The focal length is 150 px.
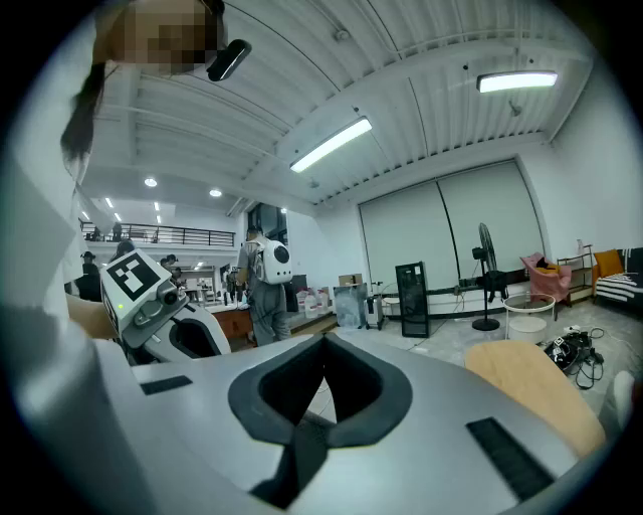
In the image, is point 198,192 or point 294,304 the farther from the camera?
point 198,192

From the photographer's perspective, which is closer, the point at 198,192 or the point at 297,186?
the point at 297,186

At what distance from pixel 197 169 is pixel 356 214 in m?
3.13

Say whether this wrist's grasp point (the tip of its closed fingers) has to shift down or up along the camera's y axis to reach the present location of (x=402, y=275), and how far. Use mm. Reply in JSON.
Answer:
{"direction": "down", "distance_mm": 185}

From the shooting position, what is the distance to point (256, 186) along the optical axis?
2.56 meters

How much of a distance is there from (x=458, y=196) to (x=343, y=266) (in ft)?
9.14

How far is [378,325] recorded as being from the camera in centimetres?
237.3

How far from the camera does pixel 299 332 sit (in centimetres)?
251.2

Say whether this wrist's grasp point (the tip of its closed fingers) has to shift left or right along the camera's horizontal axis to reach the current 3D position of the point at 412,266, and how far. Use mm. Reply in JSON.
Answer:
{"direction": "right", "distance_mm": 1198}

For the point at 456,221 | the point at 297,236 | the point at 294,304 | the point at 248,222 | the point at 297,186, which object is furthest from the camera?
the point at 248,222

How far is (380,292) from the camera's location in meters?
3.11

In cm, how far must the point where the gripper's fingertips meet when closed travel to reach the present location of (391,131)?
267.4

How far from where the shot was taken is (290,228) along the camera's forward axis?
4620 millimetres

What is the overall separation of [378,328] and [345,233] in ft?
6.94

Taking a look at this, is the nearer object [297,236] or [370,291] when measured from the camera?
[370,291]

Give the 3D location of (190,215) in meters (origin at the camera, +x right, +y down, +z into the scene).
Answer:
(-6.074, -1.909, 5.297)

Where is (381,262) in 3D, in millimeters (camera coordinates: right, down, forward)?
(1196, 82, 3131)

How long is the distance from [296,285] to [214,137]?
3.16 meters

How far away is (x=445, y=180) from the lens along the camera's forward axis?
226.0cm

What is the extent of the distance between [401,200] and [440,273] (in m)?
1.64

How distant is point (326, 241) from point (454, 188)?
3.04 metres

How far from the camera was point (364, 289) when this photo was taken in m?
2.91

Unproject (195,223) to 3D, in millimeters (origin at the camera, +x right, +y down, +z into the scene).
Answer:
(-5888, -1558, 5483)

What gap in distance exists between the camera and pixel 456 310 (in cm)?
201.4

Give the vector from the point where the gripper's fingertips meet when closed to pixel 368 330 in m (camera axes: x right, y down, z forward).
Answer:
(0.752, 1.212, 2.337)

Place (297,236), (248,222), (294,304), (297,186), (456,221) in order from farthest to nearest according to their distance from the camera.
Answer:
(248,222)
(297,236)
(294,304)
(297,186)
(456,221)

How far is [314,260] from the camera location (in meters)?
4.00
